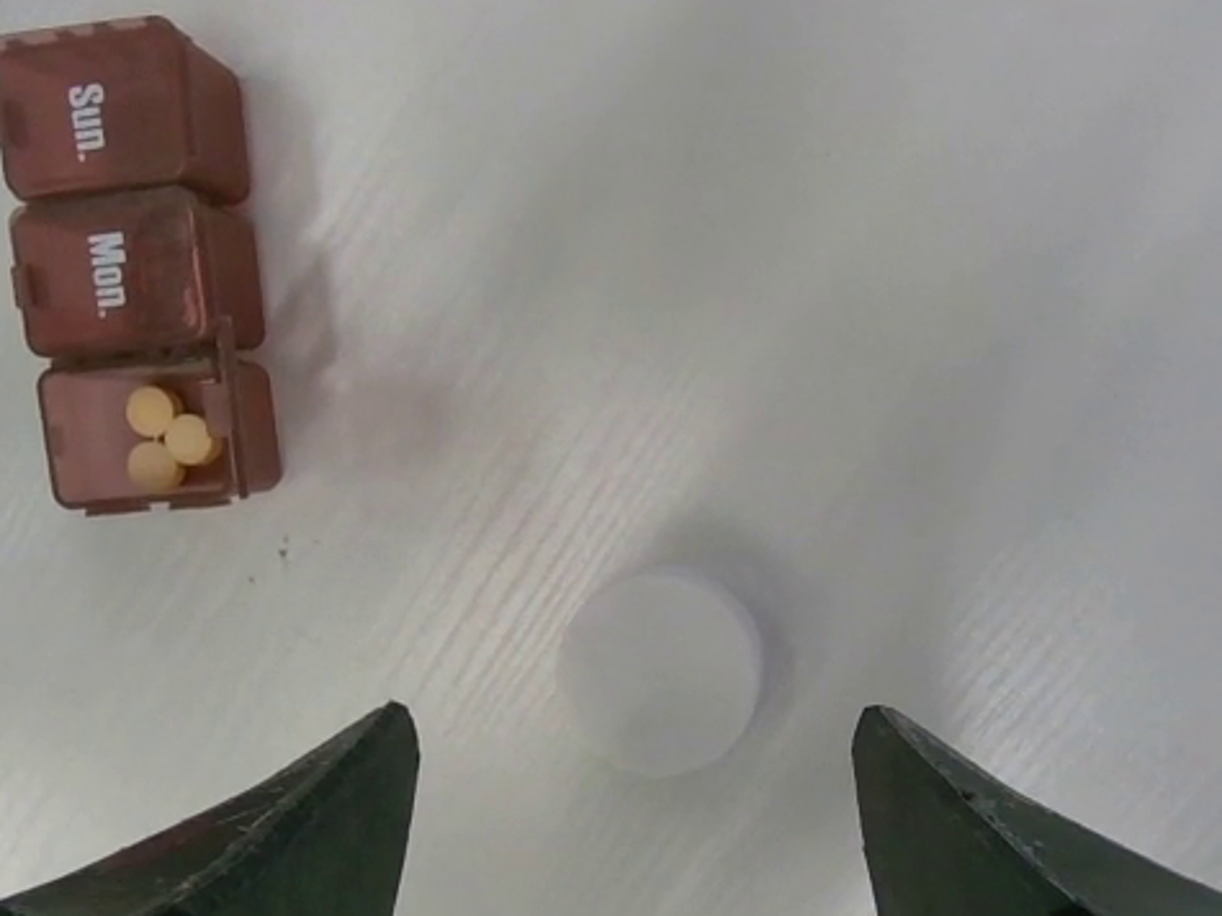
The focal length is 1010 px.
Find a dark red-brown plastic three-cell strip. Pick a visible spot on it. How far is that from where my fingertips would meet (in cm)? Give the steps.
Where the fingertips would meet: pixel (635, 729), depth: about 14.9 cm
Dark red-brown plastic three-cell strip: pixel (114, 114), depth: about 17.8 cm
Ahead = object depth - fingertip depth = 17.8 - 14.9 = 2.9 cm
Right of the fingertips: about -9.4 cm
Down from the fingertips: about -10.6 cm
Straight-line distance = sqrt(ahead^2 + right^2 + down^2) = sqrt(2.9^2 + (-9.4)^2 + (-10.6)^2) = 14.5 cm
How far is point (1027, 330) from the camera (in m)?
0.182
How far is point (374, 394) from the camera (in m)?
0.202
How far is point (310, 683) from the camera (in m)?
0.213
